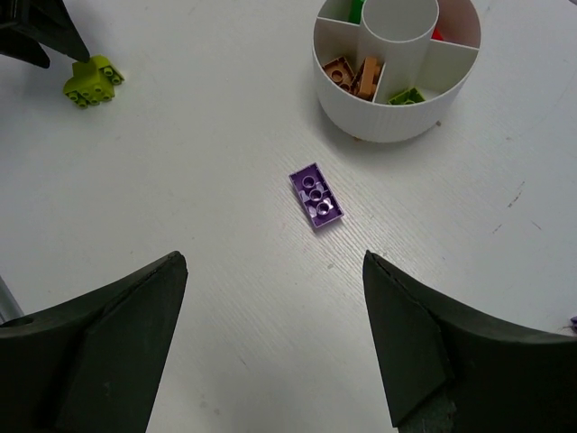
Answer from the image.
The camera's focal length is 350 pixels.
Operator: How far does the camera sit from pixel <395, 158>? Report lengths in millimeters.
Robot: The depth is 383 mm.
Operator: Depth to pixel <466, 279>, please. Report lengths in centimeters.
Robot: 34.6 cm or so.
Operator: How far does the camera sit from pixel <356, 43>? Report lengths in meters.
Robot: I'd say 0.335 m.
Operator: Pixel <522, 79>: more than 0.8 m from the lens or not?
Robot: no
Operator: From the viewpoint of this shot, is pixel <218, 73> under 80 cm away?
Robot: yes
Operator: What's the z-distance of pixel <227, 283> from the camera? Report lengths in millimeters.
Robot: 371 mm, roughly.
